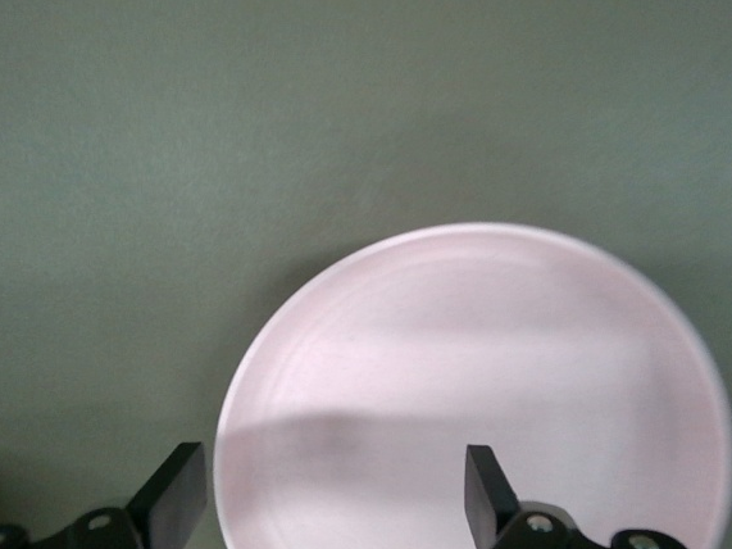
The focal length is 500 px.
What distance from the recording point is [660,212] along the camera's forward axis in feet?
0.69

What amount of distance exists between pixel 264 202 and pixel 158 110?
58mm

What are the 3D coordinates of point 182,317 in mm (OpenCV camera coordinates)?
(-80, 19, 216)

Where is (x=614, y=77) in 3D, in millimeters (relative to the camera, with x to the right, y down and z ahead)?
(103, -81, 207)

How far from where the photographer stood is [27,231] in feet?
0.70

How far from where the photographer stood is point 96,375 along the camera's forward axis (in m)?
0.22

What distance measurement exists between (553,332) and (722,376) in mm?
81

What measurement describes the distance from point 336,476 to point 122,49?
202 mm

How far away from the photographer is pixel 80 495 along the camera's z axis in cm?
22.2

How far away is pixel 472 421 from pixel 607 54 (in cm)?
16.4

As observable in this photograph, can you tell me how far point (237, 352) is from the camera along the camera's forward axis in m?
0.22

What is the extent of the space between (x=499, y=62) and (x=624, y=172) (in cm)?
7.0

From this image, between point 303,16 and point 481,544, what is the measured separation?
7.89 inches

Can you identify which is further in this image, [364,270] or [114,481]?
[114,481]

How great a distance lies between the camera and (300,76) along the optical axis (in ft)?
0.68

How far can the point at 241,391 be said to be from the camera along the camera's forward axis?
0.20 m

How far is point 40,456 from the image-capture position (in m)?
0.22

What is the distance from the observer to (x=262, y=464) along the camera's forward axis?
0.21 meters

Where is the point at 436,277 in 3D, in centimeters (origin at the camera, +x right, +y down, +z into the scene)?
(2.9, 0.1, 20.8)
